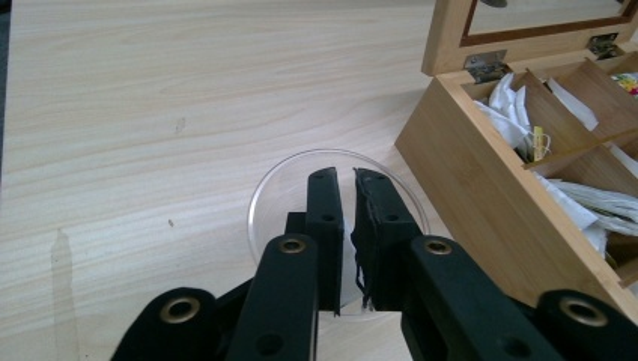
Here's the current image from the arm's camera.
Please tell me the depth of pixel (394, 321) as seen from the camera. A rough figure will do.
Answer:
8 in
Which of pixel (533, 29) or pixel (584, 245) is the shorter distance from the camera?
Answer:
pixel (584, 245)
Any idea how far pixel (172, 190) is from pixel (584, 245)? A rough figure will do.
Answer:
10 in
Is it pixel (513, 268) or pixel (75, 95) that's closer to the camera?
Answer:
pixel (513, 268)
